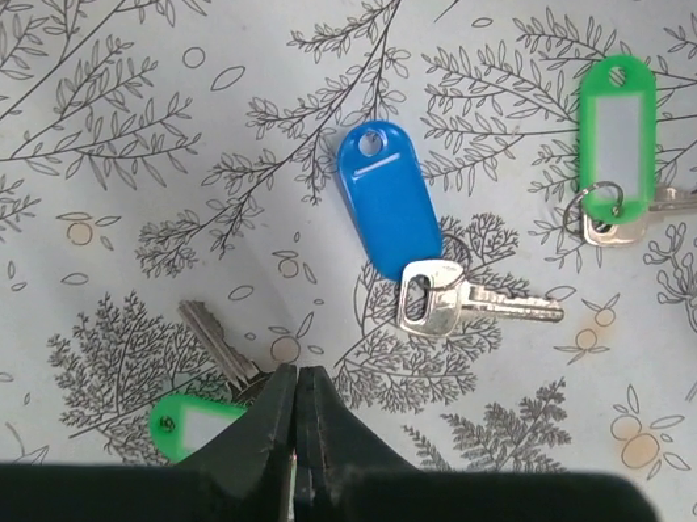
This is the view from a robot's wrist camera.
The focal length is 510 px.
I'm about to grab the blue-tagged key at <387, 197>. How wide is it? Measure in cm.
2.2 centimeters
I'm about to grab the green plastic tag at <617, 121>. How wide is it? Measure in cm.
2.1 centimeters
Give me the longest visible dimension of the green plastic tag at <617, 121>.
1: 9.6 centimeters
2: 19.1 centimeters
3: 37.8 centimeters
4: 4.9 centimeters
4
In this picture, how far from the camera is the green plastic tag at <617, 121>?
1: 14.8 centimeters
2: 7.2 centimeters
1
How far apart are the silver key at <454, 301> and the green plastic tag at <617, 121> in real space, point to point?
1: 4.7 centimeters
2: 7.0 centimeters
2
